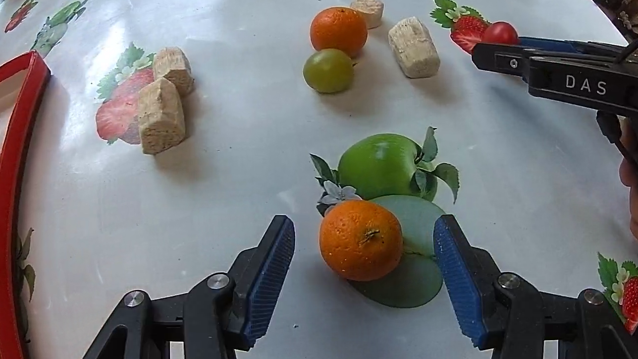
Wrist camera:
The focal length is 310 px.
- Moving straight at a fixed speed, which of the red tomato near column 498, row 32 or the beige block near column 162, row 124 would take the camera more seconds to touch?
- The red tomato
- To slide the red tomato near column 498, row 32 to the horizontal centre of the photo, which way should it move, left or right?
- Left
- Plotting raw top-origin pixel (x, y) centers on a standard y-up chart, which point sits nearer the chart's bottom, the beige block near column 162, row 124 or the red tomato near column 498, row 32?
- The red tomato
- If this photo were flipped left-to-right, would the small orange fruit near column 360, row 238 appear to the left or right of the red tomato near column 498, row 32?
- Right
- If the small orange fruit near column 360, row 238 were perfectly sharp in this shot, would any blur on the red tomato near column 498, row 32 come from it being behind the focus or in front of the focus?
- Behind the focus
